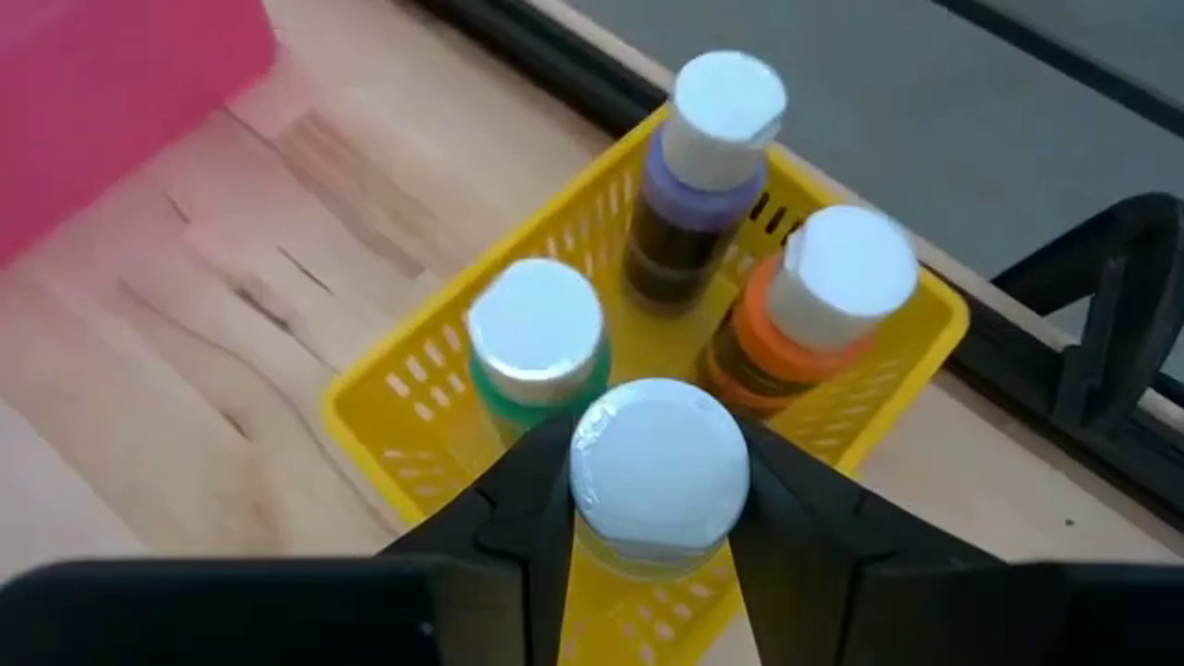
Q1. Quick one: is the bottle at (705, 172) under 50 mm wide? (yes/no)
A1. yes

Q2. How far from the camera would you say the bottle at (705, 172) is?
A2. 5.9 in.

